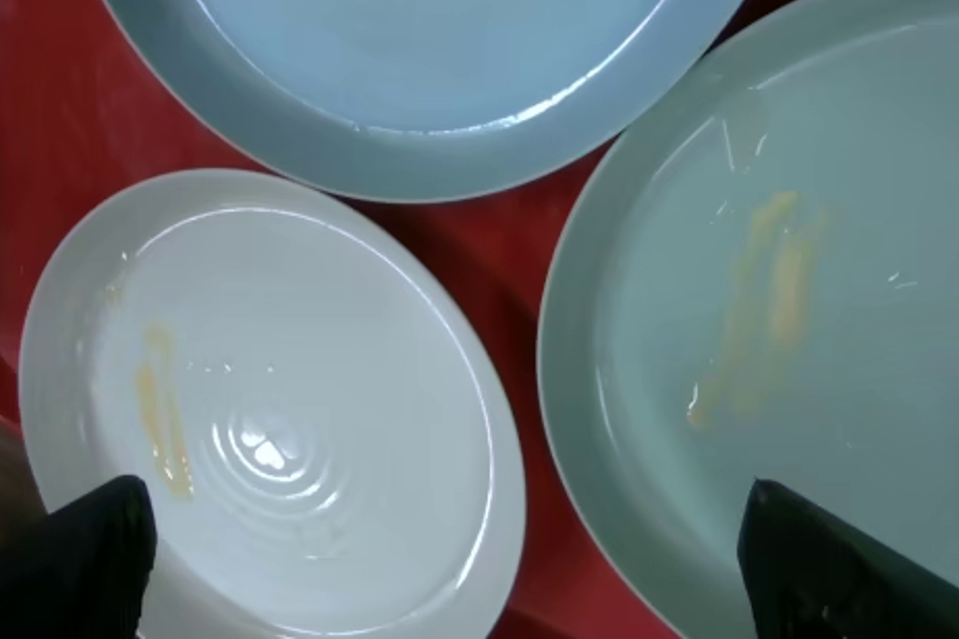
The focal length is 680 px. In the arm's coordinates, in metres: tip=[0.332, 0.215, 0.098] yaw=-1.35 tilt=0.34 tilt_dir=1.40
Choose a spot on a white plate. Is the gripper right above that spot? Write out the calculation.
White plate: pixel (241, 320)
Going straight down, the gripper lands at: (553, 304)
Offset right in the picture ≈ -0.105 m
Offset up in the picture ≈ -0.024 m
Picture right, in the arm's axes = (cos(yaw), sin(yaw)) = (cos(-1.35), sin(-1.35)) = (0.219, -0.976)
Picture up, in the arm's axes = (-sin(yaw), cos(yaw)) = (0.976, 0.219)
Move = offset right × picture right + offset up × picture up = -0.105 × (0.219, -0.976) + (-0.024) × (0.976, 0.219) = (-0.046, 0.097) m
Target = tip + move = (0.332, 0.215) + (-0.046, 0.097) = (0.286, 0.312) m
Length of the move = √((-0.046)² + 0.097²) = 0.107 m
Lined up (within 0.02 m)? 0.107 ≥ 0.02, so no
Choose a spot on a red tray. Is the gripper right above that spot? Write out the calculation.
Red tray: pixel (44, 123)
Going straight down, the gripper lands at: (553, 304)
Offset right in the picture ≈ -0.188 m
Offset up in the picture ≈ 0.037 m
Picture right, in the arm's axes = (cos(yaw), sin(yaw)) = (cos(-1.35), sin(-1.35)) = (0.219, -0.976)
Picture up, in the arm's axes = (-sin(yaw), cos(yaw)) = (0.976, 0.219)
Move = offset right × picture right + offset up × picture up = -0.188 × (0.219, -0.976) + 0.037 × (0.976, 0.219) = (-0.005, 0.192) m
Target = tip + move = (0.332, 0.215) + (-0.005, 0.192) = (0.327, 0.407) m
Length of the move = √((-0.005)² + 0.192²) = 0.192 m
Lined up (within 0.02 m)? 0.192 ≥ 0.02, so no
